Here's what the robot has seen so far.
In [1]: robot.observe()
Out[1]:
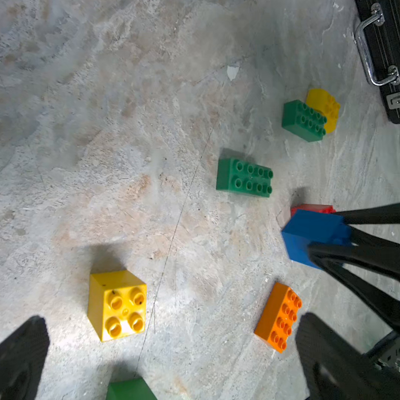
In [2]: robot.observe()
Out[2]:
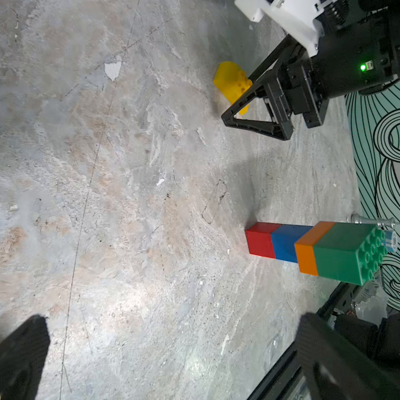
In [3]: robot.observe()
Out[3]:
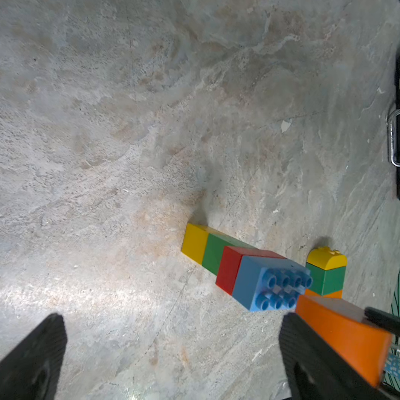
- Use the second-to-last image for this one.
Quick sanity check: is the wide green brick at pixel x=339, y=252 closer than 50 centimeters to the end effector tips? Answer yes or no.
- yes
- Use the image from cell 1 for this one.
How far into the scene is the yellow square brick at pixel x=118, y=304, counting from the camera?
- around 17.0 centimeters
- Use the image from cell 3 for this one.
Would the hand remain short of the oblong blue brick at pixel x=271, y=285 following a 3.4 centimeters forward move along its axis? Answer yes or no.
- yes
